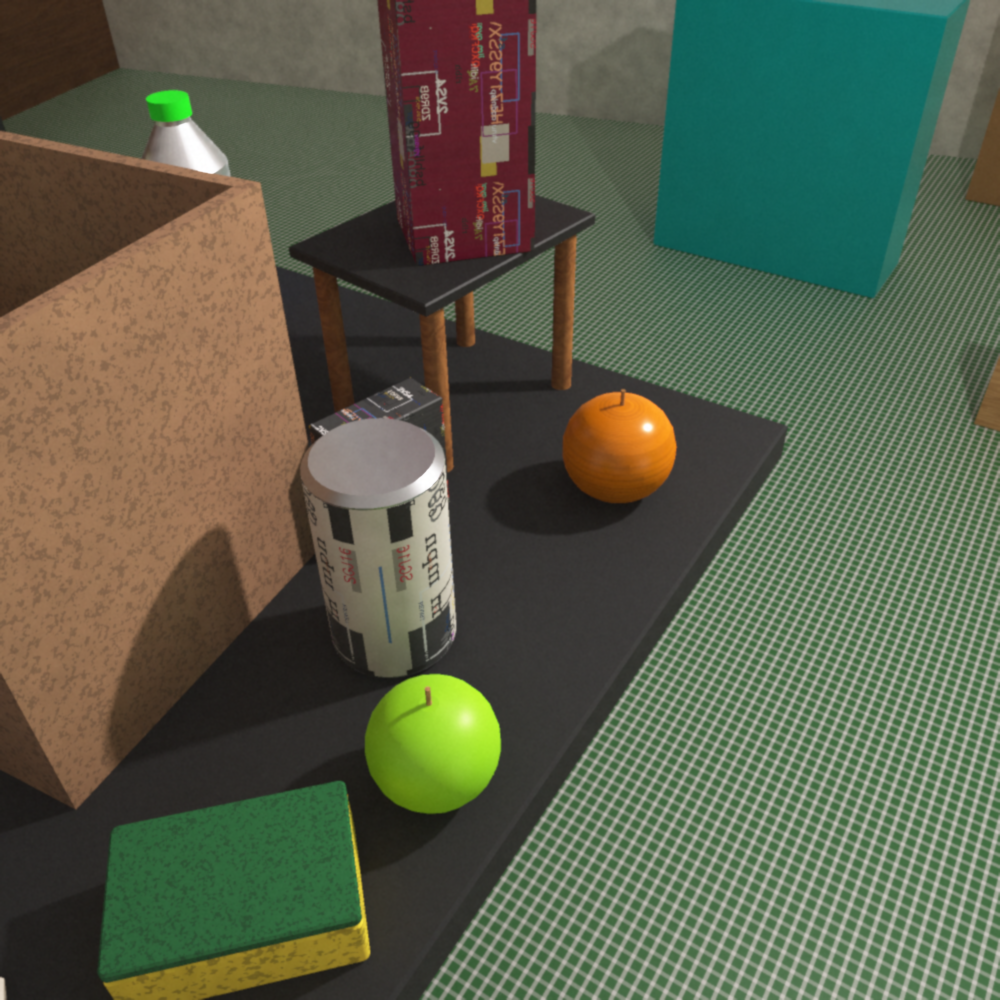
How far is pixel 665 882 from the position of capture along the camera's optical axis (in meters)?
1.290

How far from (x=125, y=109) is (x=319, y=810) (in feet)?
13.251

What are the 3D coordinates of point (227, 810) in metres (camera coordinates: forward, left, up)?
(0.393, 0.113, -0.128)

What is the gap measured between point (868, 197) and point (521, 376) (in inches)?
78.95

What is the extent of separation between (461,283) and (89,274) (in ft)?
0.756

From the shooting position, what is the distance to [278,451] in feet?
1.643

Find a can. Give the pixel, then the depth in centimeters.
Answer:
[382,544], 42.6 centimeters

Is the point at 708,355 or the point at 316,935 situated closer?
the point at 316,935

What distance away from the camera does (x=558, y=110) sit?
3644mm

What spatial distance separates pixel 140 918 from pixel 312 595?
208 millimetres

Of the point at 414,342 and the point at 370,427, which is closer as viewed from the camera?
the point at 370,427

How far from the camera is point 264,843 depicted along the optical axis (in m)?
0.382

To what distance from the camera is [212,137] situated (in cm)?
352.4

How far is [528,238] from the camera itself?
1.868ft

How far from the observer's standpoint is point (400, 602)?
1.483 ft

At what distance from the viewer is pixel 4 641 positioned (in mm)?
370

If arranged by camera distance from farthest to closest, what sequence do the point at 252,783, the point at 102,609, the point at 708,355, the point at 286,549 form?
1. the point at 708,355
2. the point at 286,549
3. the point at 252,783
4. the point at 102,609

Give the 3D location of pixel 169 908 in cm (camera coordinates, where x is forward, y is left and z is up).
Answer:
(36.2, 12.6, -15.5)
